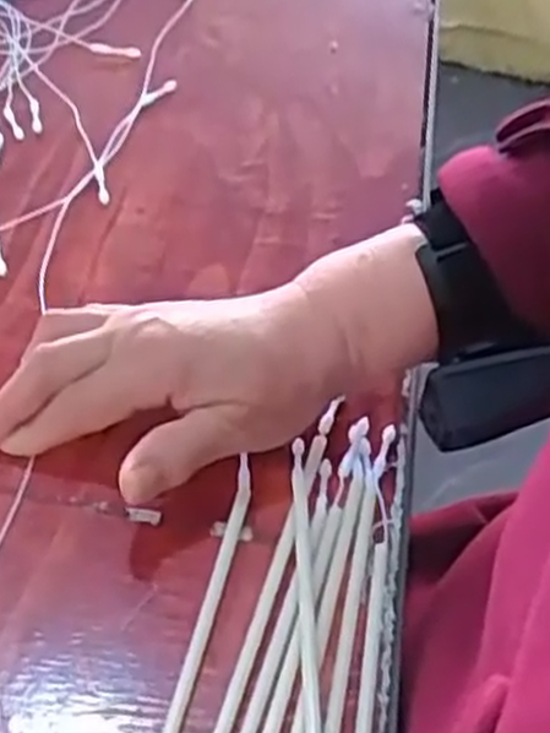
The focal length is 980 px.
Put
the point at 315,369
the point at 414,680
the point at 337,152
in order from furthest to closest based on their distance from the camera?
the point at 337,152 → the point at 315,369 → the point at 414,680

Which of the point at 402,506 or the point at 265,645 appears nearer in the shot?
the point at 265,645

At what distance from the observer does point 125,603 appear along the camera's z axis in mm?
372

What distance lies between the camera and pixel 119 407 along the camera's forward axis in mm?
395

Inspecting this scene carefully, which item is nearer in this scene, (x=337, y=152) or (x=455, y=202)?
(x=455, y=202)

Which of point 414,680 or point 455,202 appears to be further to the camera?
point 455,202

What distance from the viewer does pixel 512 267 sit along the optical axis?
40.8 centimetres

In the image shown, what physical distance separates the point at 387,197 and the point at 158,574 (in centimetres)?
28.2

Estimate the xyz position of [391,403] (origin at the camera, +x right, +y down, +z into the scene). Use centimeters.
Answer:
(5.4, 1.8, 46.4)

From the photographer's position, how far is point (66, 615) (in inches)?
14.36

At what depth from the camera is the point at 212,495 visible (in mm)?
420

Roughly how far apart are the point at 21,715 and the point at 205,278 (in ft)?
0.824

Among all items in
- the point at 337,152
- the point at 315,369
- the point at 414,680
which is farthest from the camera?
the point at 337,152

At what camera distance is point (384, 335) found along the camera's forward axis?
16.01 inches

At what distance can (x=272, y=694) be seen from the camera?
0.351m

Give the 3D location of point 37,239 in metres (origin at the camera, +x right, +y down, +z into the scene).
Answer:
(-0.124, -0.065, 0.512)

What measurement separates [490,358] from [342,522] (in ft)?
0.294

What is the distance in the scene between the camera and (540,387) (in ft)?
1.340

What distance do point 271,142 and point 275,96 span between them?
0.162 feet

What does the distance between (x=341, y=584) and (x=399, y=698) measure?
52mm

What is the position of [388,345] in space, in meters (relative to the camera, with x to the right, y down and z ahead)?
(0.046, -0.008, 0.408)

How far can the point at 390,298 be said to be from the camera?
0.409 metres

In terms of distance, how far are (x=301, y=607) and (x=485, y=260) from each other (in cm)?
15.7
